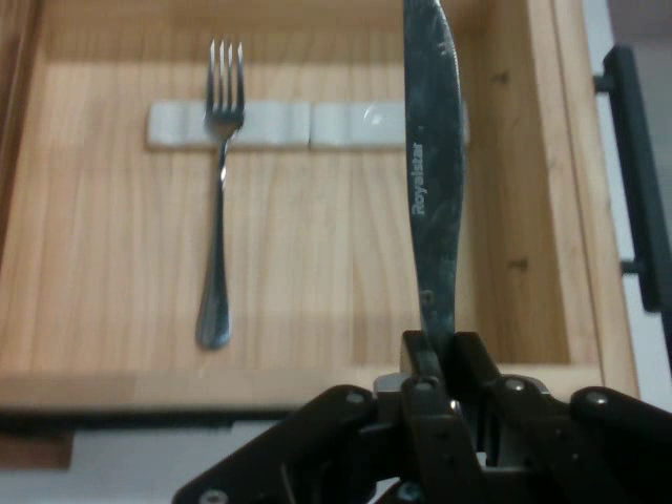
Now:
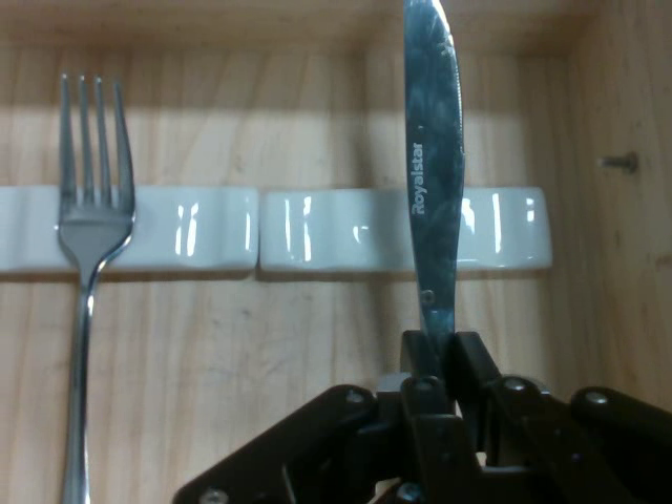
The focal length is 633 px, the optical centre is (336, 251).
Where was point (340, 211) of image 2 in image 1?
[355, 114]
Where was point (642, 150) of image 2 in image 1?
[510, 68]
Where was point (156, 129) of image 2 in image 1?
[253, 73]
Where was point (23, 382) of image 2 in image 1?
[186, 202]
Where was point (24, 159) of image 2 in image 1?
[181, 89]
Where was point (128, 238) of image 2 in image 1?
[240, 129]
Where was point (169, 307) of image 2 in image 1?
[262, 166]
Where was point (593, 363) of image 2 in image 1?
[494, 195]
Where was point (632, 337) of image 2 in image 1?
[509, 171]
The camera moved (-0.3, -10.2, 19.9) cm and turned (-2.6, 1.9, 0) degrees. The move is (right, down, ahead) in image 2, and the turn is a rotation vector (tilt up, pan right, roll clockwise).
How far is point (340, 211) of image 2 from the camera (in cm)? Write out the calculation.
Match in image 1: (355, 114)
Lens distortion: small
Without the rotation = (355, 114) rotated by (2.6, -1.9, 0) degrees = (334, 84)
Disparity in y = 84 − 211 = -127 px
Pixels from centre = 84 − 251 = -167 px
Depth = (focal length × move down − pixels from centre × move ahead) ÷ disparity = (633 × (-10.2) − (-167) × 19.9) ÷ (-127) = (-6456.6 − (-3323.3)) ÷ (-127) = -3133.3 ÷ (-127) = 24.7 cm
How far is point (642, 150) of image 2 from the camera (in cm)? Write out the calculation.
Match in image 1: (510, 68)
Lens distortion: small
Without the rotation = (510, 68) rotated by (2.6, -1.9, 0) degrees = (490, 38)
Disparity in x = 490 − 642 = -152 px
Pixels from centre = 490 − 336 = 154 px
Depth = (focal length × move right − pixels from centre × move ahead) ÷ disparity = (633 × (-0.3) − 154 × 19.9) ÷ (-152) = (-189.9 − 3064.6) ÷ (-152) = -3254.5 ÷ (-152) = 21.4 cm
